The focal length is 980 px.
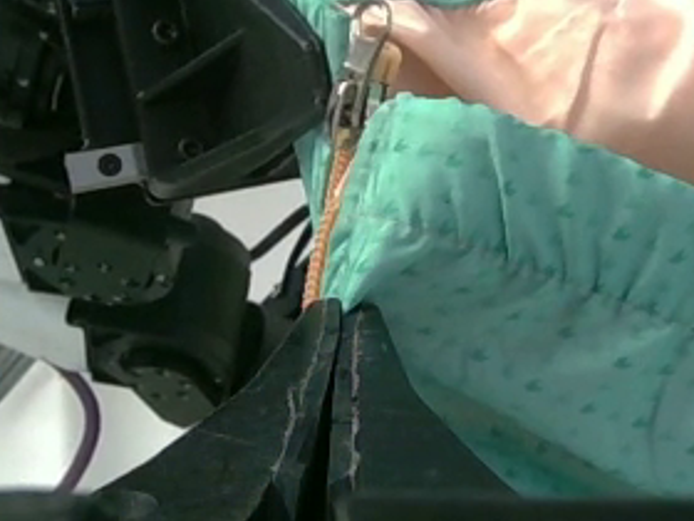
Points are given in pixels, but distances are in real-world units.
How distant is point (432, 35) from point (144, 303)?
0.933 feet

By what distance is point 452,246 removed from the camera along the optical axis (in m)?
0.142

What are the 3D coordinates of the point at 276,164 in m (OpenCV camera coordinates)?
(-0.016, -0.022, 0.219)

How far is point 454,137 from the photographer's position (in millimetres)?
145

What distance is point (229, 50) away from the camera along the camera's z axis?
0.688ft

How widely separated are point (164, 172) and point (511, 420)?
109mm

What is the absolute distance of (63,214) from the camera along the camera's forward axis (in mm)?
367

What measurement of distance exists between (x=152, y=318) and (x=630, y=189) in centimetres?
32.3

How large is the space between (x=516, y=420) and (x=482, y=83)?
0.204ft

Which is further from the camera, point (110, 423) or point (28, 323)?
point (110, 423)

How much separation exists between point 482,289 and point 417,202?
1.6 cm

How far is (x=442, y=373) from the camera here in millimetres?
152

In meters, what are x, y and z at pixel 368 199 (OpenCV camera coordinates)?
(0.003, -0.009, 0.149)

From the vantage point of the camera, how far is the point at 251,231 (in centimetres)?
71.1

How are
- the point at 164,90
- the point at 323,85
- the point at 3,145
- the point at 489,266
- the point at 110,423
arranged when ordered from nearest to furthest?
the point at 489,266 < the point at 323,85 < the point at 164,90 < the point at 3,145 < the point at 110,423

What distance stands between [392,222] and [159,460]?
63mm

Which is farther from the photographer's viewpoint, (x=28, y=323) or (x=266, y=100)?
(x=28, y=323)

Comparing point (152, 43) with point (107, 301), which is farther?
point (107, 301)

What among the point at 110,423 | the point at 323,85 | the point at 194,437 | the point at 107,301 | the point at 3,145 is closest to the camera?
the point at 194,437

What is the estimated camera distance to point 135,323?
436 millimetres

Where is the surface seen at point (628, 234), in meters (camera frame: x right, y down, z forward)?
(0.043, -0.004, 0.147)

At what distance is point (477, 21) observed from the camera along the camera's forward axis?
19.2 centimetres

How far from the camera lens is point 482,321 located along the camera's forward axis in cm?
14.8
